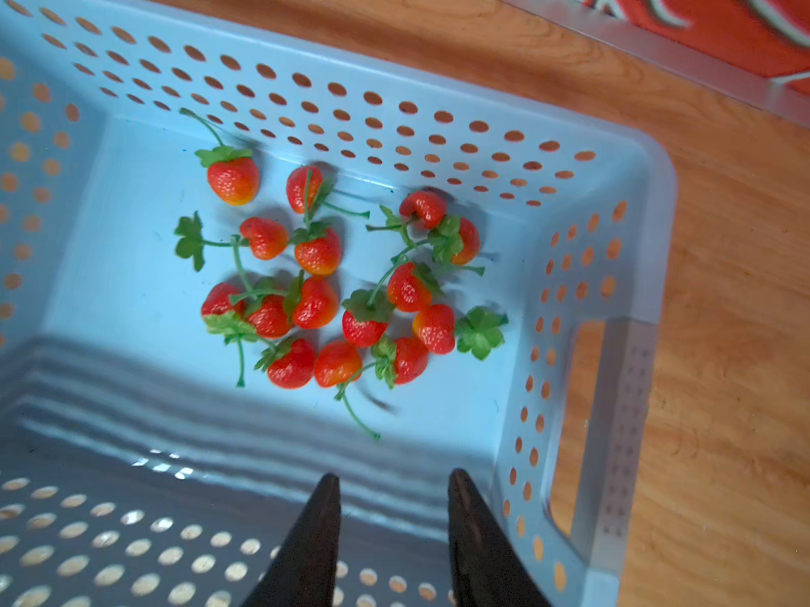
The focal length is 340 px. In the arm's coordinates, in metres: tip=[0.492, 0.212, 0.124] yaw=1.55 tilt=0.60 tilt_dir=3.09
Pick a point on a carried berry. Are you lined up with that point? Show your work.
Carried berry: pixel (424, 203)
Spot straight below the gripper: (396, 418)
Gap right in the image ≈ 0.015 m
Gap up in the image ≈ 0.112 m
Image right, in the arm's axes = (cos(yaw), sin(yaw)) = (cos(1.55), sin(1.55)) = (0.021, 1.000)
Image up, in the arm's axes = (-sin(yaw), cos(yaw)) = (-1.000, 0.021)
Move = gap right * image right + gap up * image up = 0.015 * (0.021, 1.000) + 0.112 * (-1.000, 0.021) = (-0.112, 0.017) m
Target = tip + move = (0.492, 0.212) + (-0.112, 0.017) = (0.380, 0.229) m
Distance to move = sqrt((-0.112)^2 + 0.017^2) = 0.113 m
Lined up (within 0.02 m)? 0.113 >= 0.02, so no
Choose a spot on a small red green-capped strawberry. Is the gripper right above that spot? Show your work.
Small red green-capped strawberry: pixel (266, 234)
Spot straight below the gripper: (396, 418)
Gap right in the image ≈ -0.073 m
Gap up in the image ≈ 0.095 m
Image right, in the arm's axes = (cos(yaw), sin(yaw)) = (cos(1.55), sin(1.55)) = (0.021, 1.000)
Image up, in the arm's axes = (-sin(yaw), cos(yaw)) = (-1.000, 0.021)
Move = gap right * image right + gap up * image up = -0.073 * (0.021, 1.000) + 0.095 * (-1.000, 0.021) = (-0.097, -0.071) m
Target = tip + move = (0.492, 0.212) + (-0.097, -0.071) = (0.395, 0.141) m
Distance to move = sqrt((-0.097)^2 + (-0.071)^2) = 0.120 m
Lined up (within 0.02 m)? 0.120 >= 0.02, so no
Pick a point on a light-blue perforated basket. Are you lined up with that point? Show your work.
Light-blue perforated basket: pixel (117, 479)
Spot straight below the gripper: (396, 418)
Gap right in the image ≈ -0.150 m
Gap up in the image ≈ -0.029 m
Image right, in the arm's axes = (cos(yaw), sin(yaw)) = (cos(1.55), sin(1.55)) = (0.021, 1.000)
Image up, in the arm's axes = (-sin(yaw), cos(yaw)) = (-1.000, 0.021)
Move = gap right * image right + gap up * image up = -0.150 * (0.021, 1.000) + (-0.029) * (-1.000, 0.021) = (0.026, -0.151) m
Target = tip + move = (0.492, 0.212) + (0.026, -0.151) = (0.518, 0.061) m
Distance to move = sqrt(0.026^2 + (-0.151)^2) = 0.153 m
Lined up (within 0.02 m)? 0.153 >= 0.02, so no
